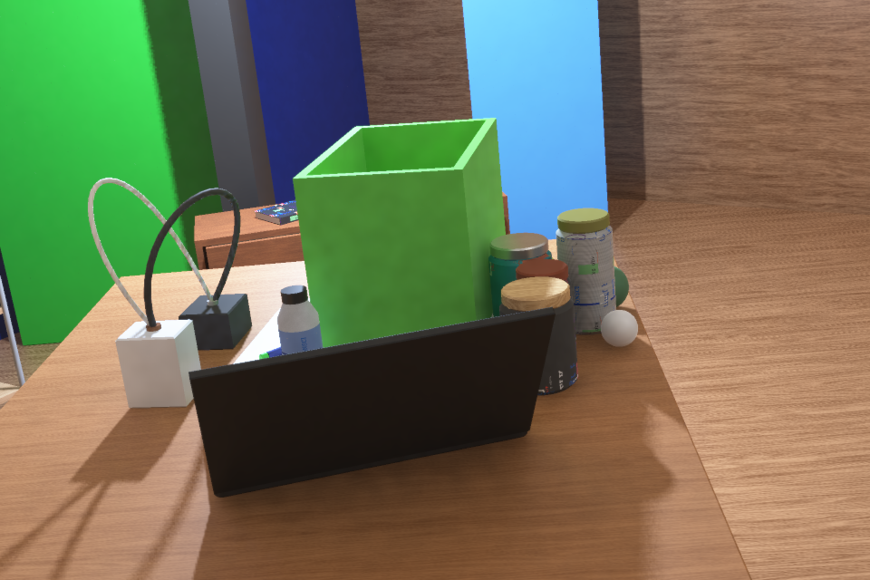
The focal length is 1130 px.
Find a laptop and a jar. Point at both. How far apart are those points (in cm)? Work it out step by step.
Laptop: pixel (370, 401), depth ≈ 99.5 cm
Jar: pixel (588, 265), depth ≈ 131.6 cm
Difference across the image ≈ 26.8 cm
Depth difference = 131.6 - 99.5 = 32.1 cm
Straight-line distance = √(difference across the image² + depth difference²) = √(26.8² + 32.1²) = 41.8 cm
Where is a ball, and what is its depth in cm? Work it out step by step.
Pixel: (619, 328)
Edges: (601, 328), (637, 328)
Size in pixels = 637 - 601 = 36 px
True size ≈ 4.1 cm
Distance from the camera = focal length × true size / size in pixels = 1130 × 4.1 / 36 = 128.7 cm
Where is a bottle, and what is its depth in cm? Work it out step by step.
Pixel: (298, 322)
Edges: (277, 321), (317, 315)
Size in pixels = √((317 - 277)² + (321 - 315)²) = 40 px
True size ≈ 4.5 cm
Distance from the camera = focal length × true size / size in pixels = 1130 × 4.5 / 40 = 127.1 cm
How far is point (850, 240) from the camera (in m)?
3.982
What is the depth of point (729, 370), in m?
3.042
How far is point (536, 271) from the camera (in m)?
1.284
